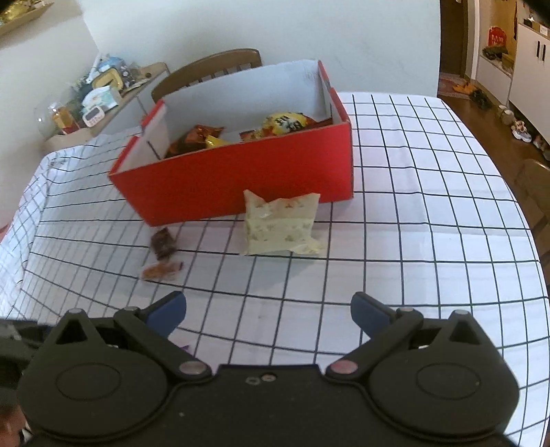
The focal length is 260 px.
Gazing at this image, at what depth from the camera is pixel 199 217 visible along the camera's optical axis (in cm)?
32.4

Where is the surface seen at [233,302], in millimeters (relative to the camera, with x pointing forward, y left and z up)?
(249, 36, -69)

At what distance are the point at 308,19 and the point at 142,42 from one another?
30.57 inches

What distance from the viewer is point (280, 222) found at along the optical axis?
0.242 m

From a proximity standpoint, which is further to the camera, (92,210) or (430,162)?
(92,210)

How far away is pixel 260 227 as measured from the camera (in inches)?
9.63

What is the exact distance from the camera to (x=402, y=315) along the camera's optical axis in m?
0.082

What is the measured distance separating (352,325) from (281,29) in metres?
1.111

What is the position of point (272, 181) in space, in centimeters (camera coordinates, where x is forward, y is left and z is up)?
(26.3, -0.2, 5.5)

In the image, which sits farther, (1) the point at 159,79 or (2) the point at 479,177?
(1) the point at 159,79

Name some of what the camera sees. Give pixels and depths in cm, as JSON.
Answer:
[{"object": "cluttered side shelf", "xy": [85, 136], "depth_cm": 63.7}, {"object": "wooden chair", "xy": [210, 71], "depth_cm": 83.9}, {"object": "red box", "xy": [241, 175], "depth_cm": 25.6}, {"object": "cream pouch", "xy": [280, 224], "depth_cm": 24.1}]

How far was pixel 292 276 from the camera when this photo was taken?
0.251 meters

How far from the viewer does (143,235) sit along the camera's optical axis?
0.338 meters

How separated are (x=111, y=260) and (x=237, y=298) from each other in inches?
8.57

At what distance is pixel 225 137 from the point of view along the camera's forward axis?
0.429 metres

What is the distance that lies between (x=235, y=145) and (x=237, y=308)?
155 millimetres

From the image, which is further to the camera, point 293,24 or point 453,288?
point 293,24

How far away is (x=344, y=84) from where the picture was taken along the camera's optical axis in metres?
0.992
